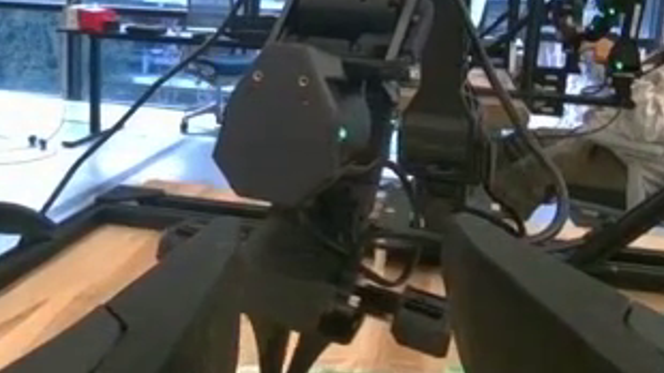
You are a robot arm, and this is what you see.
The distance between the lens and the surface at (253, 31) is 468 cm.
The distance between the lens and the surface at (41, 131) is 460 cm.
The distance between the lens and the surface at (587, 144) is 222 cm.
